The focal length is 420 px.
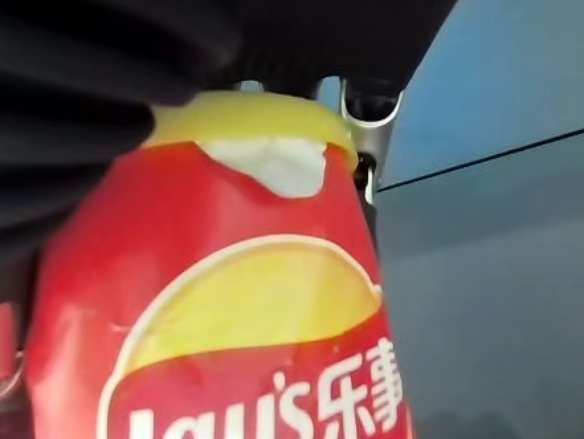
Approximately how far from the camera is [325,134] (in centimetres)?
8.3

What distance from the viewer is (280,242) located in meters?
0.072

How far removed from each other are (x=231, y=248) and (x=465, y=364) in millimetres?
206

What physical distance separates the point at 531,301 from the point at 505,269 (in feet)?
0.061

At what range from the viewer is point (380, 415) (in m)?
0.081

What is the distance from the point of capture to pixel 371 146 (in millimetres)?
118

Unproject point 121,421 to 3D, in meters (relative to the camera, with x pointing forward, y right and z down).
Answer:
(0.065, -0.027, 0.032)

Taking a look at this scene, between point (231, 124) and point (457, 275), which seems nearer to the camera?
point (231, 124)

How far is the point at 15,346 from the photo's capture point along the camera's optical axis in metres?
0.072

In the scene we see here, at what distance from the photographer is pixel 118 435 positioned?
6.5 cm

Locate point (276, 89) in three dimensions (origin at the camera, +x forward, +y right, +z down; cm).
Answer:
(9.0, -0.4, -2.8)

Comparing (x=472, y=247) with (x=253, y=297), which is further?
(x=472, y=247)

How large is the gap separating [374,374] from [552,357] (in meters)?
0.177

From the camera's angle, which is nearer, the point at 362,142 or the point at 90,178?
the point at 90,178

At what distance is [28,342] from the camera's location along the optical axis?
7.2 centimetres

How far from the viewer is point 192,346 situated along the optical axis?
66 millimetres

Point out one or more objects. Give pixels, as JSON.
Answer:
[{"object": "yellow lid", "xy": [254, 120]}]
